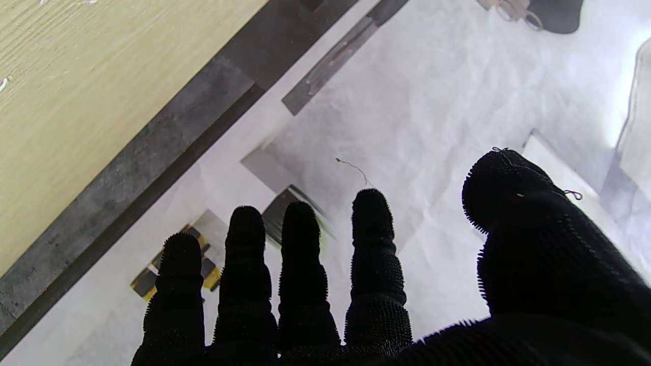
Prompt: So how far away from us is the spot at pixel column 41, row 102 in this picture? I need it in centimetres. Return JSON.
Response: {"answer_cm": 21.7}

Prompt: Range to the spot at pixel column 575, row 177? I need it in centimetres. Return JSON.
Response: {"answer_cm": 55.2}

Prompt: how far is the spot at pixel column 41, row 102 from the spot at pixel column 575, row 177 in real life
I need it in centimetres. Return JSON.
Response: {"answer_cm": 81.5}

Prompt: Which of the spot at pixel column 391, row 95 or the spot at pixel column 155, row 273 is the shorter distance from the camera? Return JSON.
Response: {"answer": "spot at pixel column 155, row 273"}

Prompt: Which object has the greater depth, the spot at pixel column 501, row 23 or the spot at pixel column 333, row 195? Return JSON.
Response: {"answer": "spot at pixel column 501, row 23"}

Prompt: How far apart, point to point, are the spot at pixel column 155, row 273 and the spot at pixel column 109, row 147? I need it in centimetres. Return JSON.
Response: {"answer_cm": 18.0}

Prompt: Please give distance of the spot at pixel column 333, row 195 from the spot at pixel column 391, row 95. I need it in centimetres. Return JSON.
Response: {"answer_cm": 20.6}

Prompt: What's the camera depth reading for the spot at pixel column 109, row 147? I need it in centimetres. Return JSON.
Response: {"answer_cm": 36.1}

